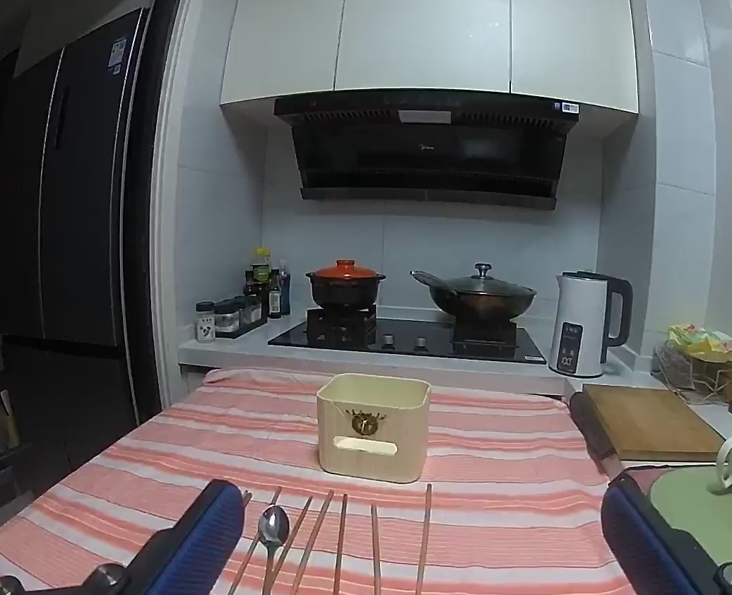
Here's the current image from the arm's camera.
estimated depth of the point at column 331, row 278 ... 1.276 m.
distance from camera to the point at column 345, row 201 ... 1.591 m.
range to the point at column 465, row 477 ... 0.612 m.
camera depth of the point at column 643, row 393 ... 0.744 m.
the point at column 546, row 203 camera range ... 1.376 m.
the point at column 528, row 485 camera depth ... 0.571 m.
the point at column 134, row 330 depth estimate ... 1.089 m.
